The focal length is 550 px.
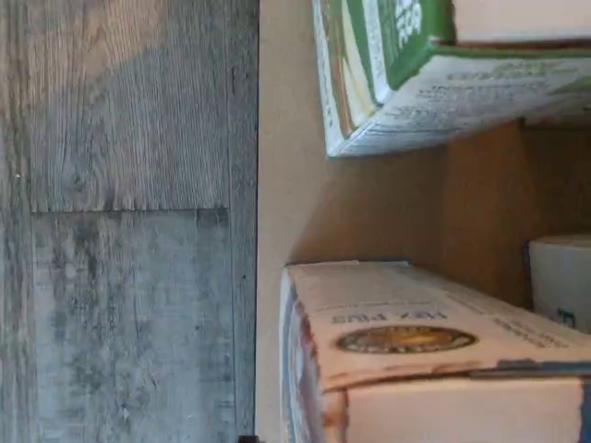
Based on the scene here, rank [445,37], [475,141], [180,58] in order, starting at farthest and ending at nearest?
[180,58] → [475,141] → [445,37]

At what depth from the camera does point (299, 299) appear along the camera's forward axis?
0.183 metres

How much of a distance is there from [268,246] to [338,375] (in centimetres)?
19.9

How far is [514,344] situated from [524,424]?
21mm

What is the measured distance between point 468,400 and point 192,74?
1.056ft

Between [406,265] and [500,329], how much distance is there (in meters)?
0.160

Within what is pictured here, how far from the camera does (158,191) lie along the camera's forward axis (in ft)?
1.227

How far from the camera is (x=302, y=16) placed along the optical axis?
0.292 m

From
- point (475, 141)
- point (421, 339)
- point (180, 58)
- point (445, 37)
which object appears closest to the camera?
point (445, 37)

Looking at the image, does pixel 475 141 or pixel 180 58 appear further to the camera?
pixel 180 58

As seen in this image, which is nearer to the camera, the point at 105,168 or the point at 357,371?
the point at 357,371

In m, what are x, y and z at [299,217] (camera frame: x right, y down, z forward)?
(-0.002, -0.008, 0.297)

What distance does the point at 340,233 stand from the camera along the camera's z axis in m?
0.297

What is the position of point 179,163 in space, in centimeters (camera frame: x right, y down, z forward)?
(-8.3, -4.5, 37.4)

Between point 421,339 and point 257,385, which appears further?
point 257,385

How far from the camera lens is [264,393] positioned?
0.992 feet

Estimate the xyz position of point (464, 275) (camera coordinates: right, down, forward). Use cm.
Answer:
(8.7, 2.4, 29.9)

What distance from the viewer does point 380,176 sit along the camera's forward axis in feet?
0.971

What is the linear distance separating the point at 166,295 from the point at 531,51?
31.8 centimetres

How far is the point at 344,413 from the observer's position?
0.317ft

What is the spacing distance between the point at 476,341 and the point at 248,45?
30.2 cm

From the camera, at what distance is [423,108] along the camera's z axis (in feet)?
0.466

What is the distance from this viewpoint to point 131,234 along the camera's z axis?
375 mm
